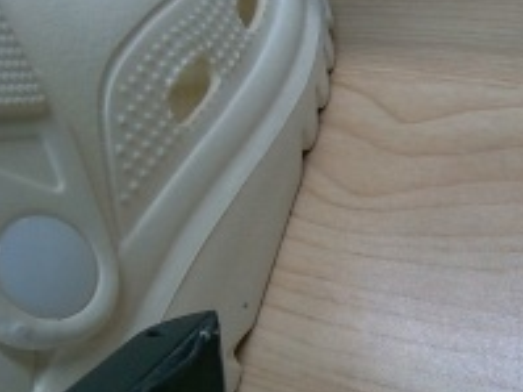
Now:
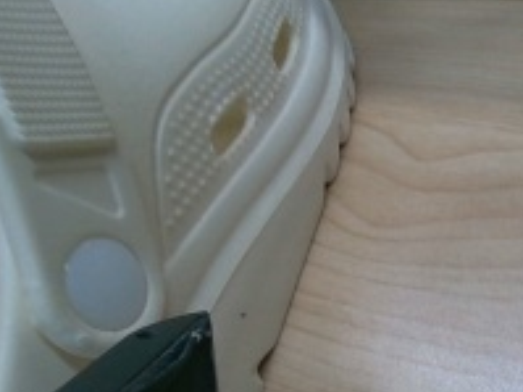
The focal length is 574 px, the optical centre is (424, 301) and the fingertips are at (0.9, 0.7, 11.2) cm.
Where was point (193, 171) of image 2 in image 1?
[149, 139]
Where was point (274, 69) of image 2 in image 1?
[240, 26]
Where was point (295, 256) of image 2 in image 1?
[272, 230]
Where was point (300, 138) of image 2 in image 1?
[272, 101]
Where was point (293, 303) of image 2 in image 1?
[270, 281]
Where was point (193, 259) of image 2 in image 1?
[152, 236]
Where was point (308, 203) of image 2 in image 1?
[284, 173]
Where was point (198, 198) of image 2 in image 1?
[156, 169]
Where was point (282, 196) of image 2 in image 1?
[254, 165]
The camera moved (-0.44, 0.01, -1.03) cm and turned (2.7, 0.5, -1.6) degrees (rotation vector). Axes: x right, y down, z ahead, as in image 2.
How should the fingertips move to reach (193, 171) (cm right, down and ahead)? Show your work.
Same point in image 1: (149, 139)
Lens distortion: small
With the camera's turn undone = (149, 139) rotated by (-2.7, -0.5, 1.6) degrees = (150, 160)
Parallax in x = 150 - 193 = -43 px
Pixels from centre = 150 - 424 = -274 px
Depth = (focal length * move right - pixels from centre * move ahead) / parallax = (574 * (-0.44) - (-274) * (-1.03)) / (-43) = (-252.56 - 282.22) / (-43) = -534.78 / (-43) = 12.4 cm
Right of the camera = (x - centre x) * depth / focal length = (193 - 424) * 12.4 / 574 = -5.0 cm
Down from the camera = (y - centre y) * depth / focal length = (171 - 301) * 12.4 / 574 = -2.8 cm
From the fingertips = (right, down, depth) - fingertips = (-5.0, -2.8, 12.4) - (0.9, 0.7, 11.2) = (-5.9, -3.5, 1.2) cm
If I closed now, would that point be between the fingertips? no
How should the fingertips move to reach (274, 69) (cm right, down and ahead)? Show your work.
Same point in image 1: (240, 26)
Lens distortion: small
With the camera's turn undone = (240, 26) rotated by (-2.7, -0.5, 1.6) degrees = (246, 53)
Parallax in x = 246 - 274 = -28 px
Pixels from centre = 246 - 424 = -178 px
Depth = (focal length * move right - pixels from centre * move ahead) / parallax = (574 * (-0.44) - (-178) * (-1.03)) / (-28) = (-252.56 - 183.34) / (-28) = -435.9 / (-28) = 15.6 cm
Right of the camera = (x - centre x) * depth / focal length = (274 - 424) * 15.6 / 574 = -4.1 cm
Down from the camera = (y - centre y) * depth / focal length = (69 - 301) * 15.6 / 574 = -6.3 cm
From the fingertips = (right, down, depth) - fingertips = (-4.1, -6.3, 15.6) - (0.9, 0.7, 11.2) = (-5.0, -7.0, 4.4) cm
If I closed now, would that point be between the fingertips? no
